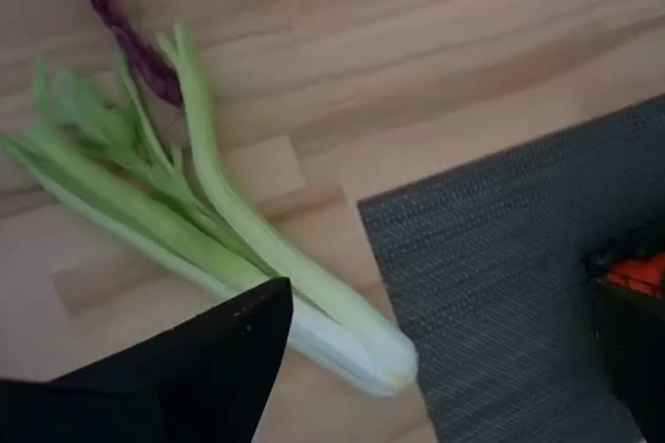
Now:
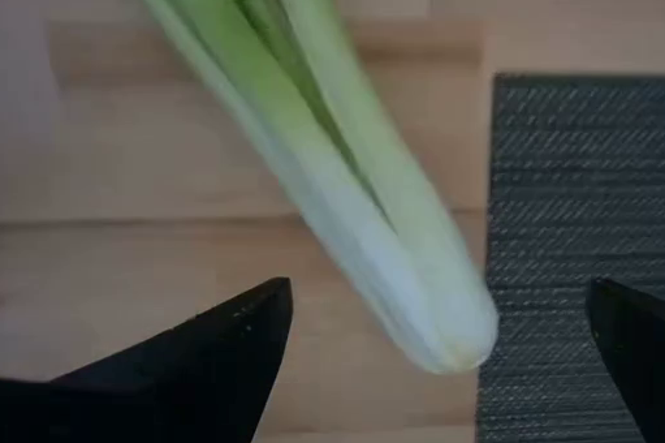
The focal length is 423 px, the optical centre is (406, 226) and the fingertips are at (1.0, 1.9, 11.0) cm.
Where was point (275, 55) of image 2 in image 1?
[224, 245]
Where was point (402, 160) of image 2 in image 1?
[318, 273]
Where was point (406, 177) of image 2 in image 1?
[326, 285]
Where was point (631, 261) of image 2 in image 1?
[480, 276]
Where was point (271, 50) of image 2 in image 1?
[221, 243]
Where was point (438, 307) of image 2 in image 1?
[375, 354]
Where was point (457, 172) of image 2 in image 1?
[353, 266]
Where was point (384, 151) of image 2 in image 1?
[308, 275]
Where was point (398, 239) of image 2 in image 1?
[335, 321]
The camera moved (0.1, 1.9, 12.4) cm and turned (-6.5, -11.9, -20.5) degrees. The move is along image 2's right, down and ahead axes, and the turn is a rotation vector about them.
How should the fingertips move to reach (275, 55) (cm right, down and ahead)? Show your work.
Same point in image 1: (224, 245)
Lens distortion: small
Without the rotation = (224, 245) rotated by (6.5, 11.9, 20.5) degrees = (331, 152)
Shift in y = 152 - 55 = 97 px
Pixels from centre = 152 - 226 = -74 px
Depth = (focal length * move down - pixels from centre * move ahead) / shift = (423 * 1.9 - (-74) * 12.4) / 97 = (803.7 - (-917.6)) / 97 = 1721.3 / 97 = 17.7 cm
Right of the camera = (x - centre x) * depth / focal length = (275 - 406) * 17.7 / 423 = -5.5 cm
Down from the camera = (y - centre y) * depth / focal length = (55 - 226) * 17.7 / 423 = -7.2 cm
From the fingertips = (right, down, depth) - fingertips = (-5.5, -7.2, 17.7) - (1.0, 1.9, 11.0) = (-6.5, -9.1, 6.7) cm
Between the fingers? no
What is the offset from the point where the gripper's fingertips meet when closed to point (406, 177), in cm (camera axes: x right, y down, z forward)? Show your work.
Same point in image 1: (326, 285)
Lens distortion: small
Without the rotation = (326, 285) rotated by (6.5, 11.9, 20.5) degrees = (407, 221)
Shift in y = 221 - 177 = 44 px
Pixels from centre = 221 - 226 = -5 px
Depth = (focal length * move down - pixels from centre * move ahead) / shift = (423 * 1.9 - (-5) * 12.4) / 44 = (803.7 - (-62)) / 44 = 865.7 / 44 = 19.7 cm
Right of the camera = (x - centre x) * depth / focal length = (406 - 406) * 19.7 / 423 = 0.0 cm
Down from the camera = (y - centre y) * depth / focal length = (177 - 226) * 19.7 / 423 = -2.3 cm
From the fingertips = (right, down, depth) - fingertips = (0.0, -2.3, 19.7) - (1.0, 1.9, 11.0) = (-1.0, -4.2, 8.7) cm
Between the fingers? no
